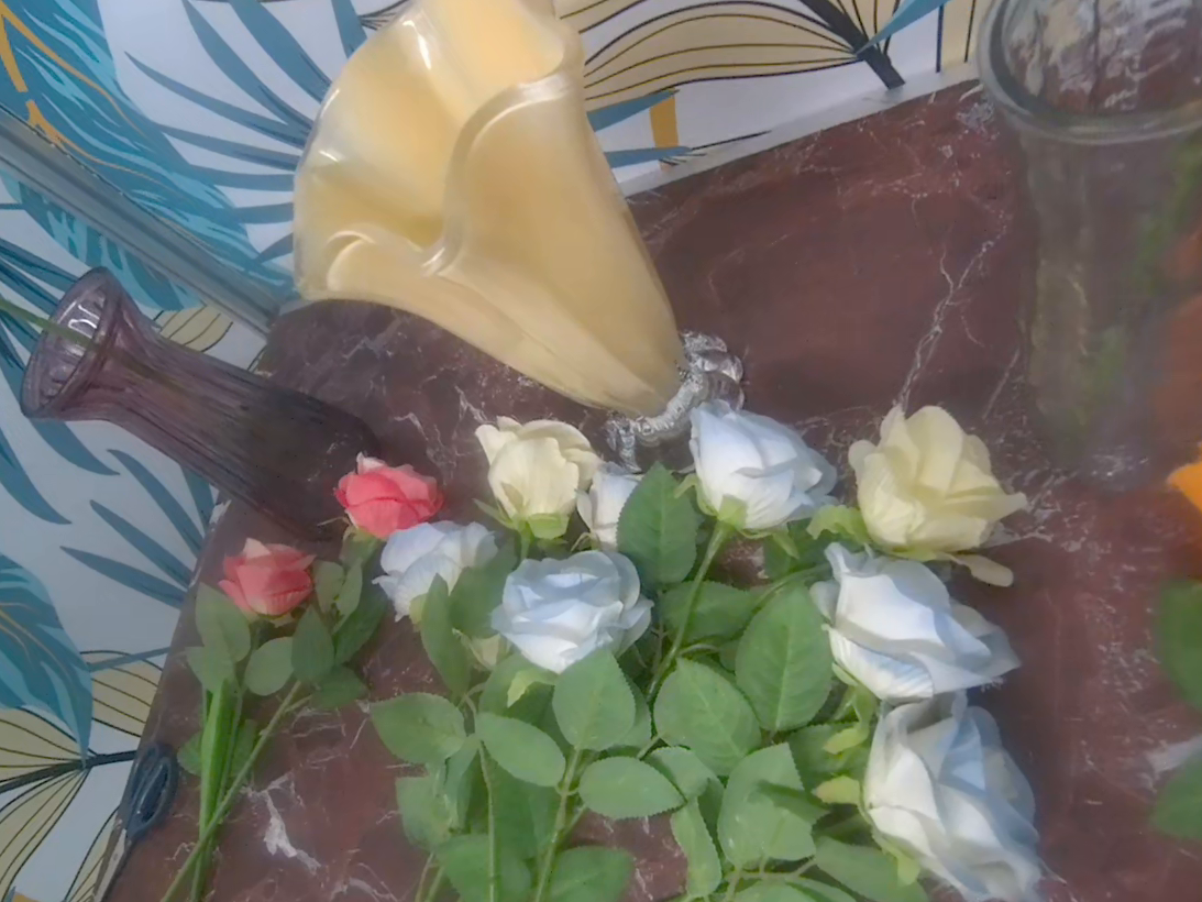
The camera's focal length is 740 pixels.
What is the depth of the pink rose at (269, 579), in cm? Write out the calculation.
Physical size ≈ 6.8 cm
Opposite edges: (224, 569), (312, 589)
Apparent size = √((312 - 224)² + (589 - 569)²) = 90 px
Depth = focal length · physical size / apparent size = 740 · 6.8 / 90 = 55.9 cm
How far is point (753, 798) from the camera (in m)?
0.316
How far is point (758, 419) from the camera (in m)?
0.345
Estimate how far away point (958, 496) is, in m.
0.303
